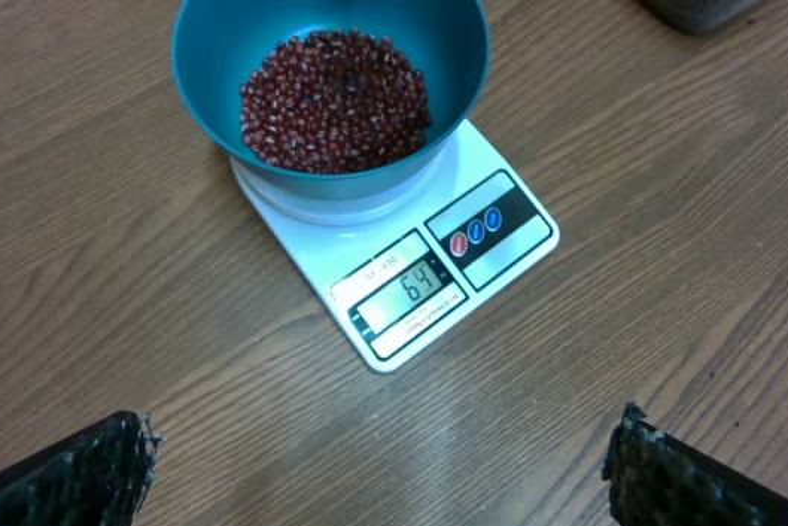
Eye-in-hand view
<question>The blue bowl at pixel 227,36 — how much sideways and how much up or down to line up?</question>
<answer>The offset is 9.4 cm to the left and 7.1 cm up.</answer>
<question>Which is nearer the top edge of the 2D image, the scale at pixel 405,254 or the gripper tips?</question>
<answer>The scale at pixel 405,254 is closer to the top edge than the gripper tips.</answer>
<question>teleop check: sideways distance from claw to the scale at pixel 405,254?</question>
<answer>Estimate: 1.4 cm to the right.</answer>
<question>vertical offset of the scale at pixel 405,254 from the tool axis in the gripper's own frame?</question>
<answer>The TCP, moving up or down in the gripper's frame to center on the scale at pixel 405,254, needs to go 5.2 cm down.</answer>
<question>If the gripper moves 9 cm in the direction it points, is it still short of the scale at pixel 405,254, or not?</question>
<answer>Yes</answer>
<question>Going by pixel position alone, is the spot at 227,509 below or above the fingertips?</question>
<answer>The spot at 227,509 appears below the fingertips in the frame.</answer>
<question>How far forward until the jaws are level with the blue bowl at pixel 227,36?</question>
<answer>24.9 cm more.</answer>
